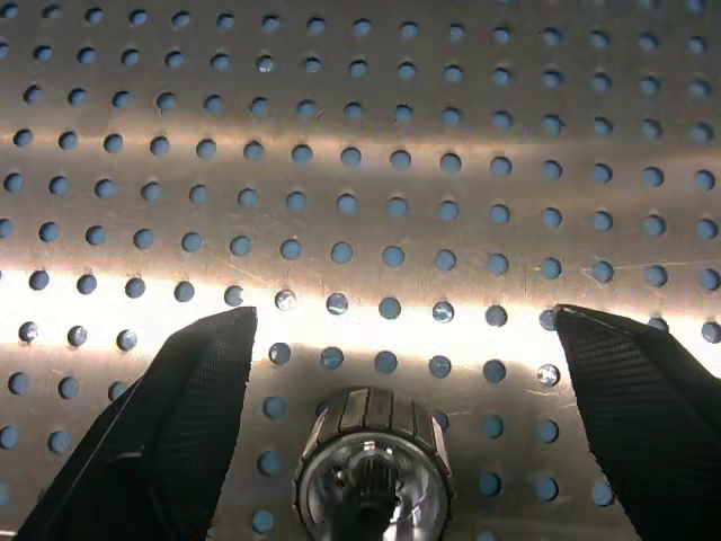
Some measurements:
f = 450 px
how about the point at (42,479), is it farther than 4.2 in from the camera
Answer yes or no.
Yes.
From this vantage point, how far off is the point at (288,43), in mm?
170
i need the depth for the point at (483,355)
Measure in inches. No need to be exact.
6
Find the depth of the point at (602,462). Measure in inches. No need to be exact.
3
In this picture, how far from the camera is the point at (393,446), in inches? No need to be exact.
4
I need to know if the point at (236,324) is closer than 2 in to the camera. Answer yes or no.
No.
